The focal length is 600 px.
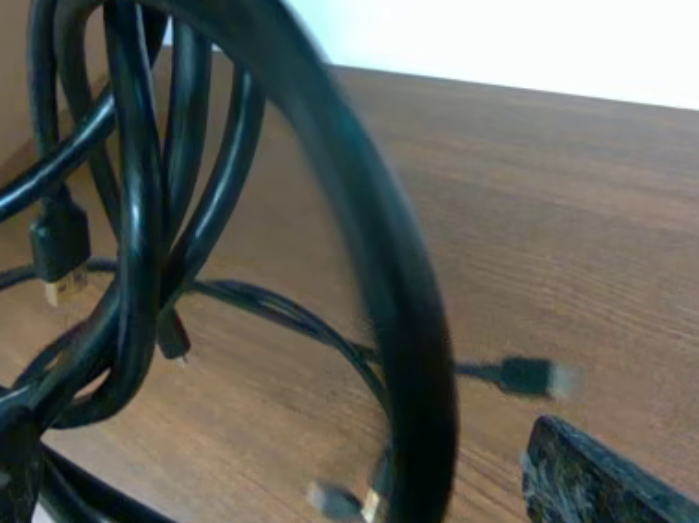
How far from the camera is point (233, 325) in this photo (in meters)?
0.56

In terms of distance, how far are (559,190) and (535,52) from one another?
160 mm

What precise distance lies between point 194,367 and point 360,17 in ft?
1.48

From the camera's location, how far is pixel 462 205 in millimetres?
584

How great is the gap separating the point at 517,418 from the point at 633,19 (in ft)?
1.20

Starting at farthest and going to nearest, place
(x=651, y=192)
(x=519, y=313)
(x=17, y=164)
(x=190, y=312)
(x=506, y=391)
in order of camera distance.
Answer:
(x=17, y=164)
(x=190, y=312)
(x=651, y=192)
(x=519, y=313)
(x=506, y=391)

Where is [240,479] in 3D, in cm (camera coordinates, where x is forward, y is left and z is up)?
(46.7, 8.5, -16.9)

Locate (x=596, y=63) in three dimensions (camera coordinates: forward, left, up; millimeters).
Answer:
(597, -238, 193)

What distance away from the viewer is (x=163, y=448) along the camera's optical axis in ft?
1.64

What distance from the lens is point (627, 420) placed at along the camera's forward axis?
426 millimetres

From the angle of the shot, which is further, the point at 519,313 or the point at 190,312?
the point at 190,312

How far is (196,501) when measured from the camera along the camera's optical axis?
0.47 meters

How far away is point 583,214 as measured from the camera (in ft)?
1.77

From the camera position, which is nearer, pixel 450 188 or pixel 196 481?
pixel 196 481

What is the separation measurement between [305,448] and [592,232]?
298 millimetres

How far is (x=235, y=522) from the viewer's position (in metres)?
0.45

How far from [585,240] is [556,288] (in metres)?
0.05

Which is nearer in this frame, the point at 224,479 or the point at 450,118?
the point at 224,479

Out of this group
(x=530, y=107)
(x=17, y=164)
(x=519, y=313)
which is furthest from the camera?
(x=17, y=164)

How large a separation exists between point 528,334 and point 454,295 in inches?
2.70

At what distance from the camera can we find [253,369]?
0.53m

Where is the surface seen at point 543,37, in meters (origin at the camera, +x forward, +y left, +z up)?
(0.605, -0.191, 0.223)

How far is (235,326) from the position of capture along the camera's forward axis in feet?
1.84
